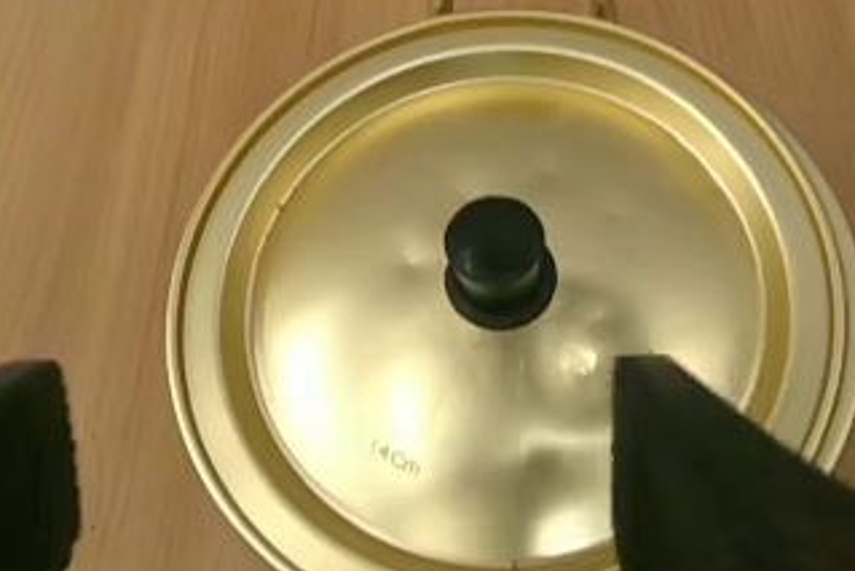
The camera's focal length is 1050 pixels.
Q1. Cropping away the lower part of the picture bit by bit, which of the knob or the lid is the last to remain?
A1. the knob

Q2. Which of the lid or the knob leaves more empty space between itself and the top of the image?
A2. the lid

